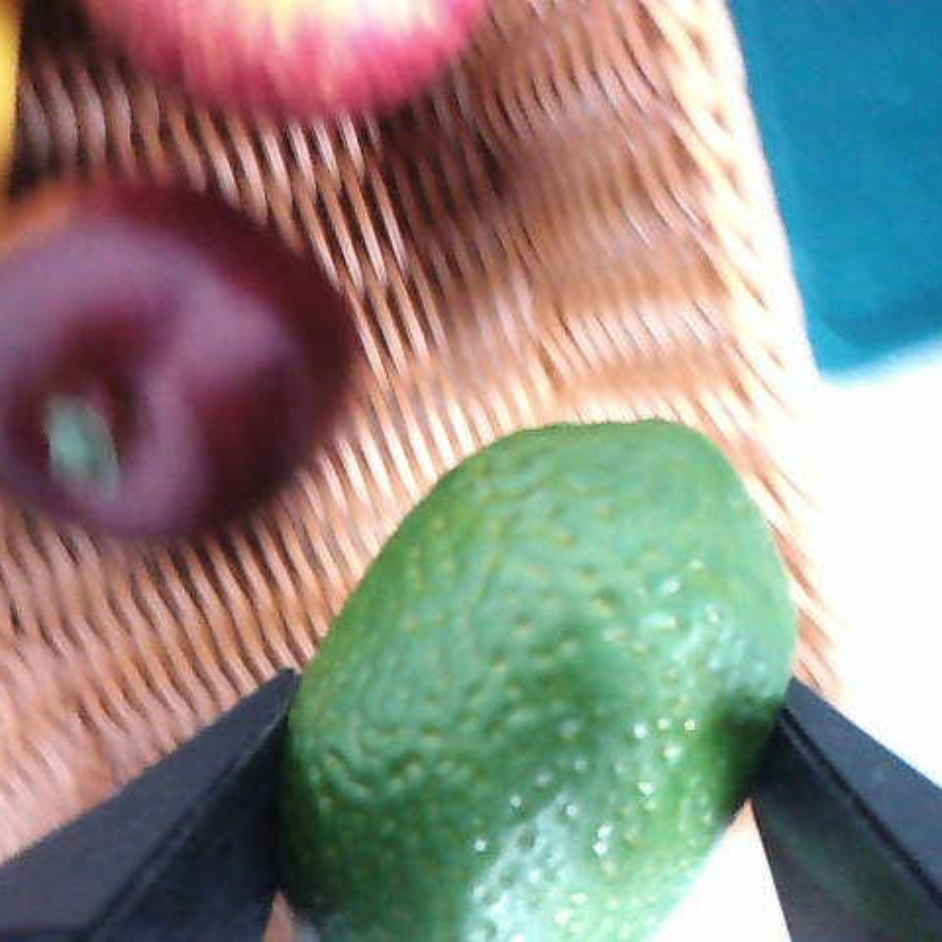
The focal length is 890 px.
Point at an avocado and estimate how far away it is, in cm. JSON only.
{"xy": [540, 687], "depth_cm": 8.2}
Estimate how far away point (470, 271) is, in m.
0.20
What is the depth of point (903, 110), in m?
0.23
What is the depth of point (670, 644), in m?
0.08
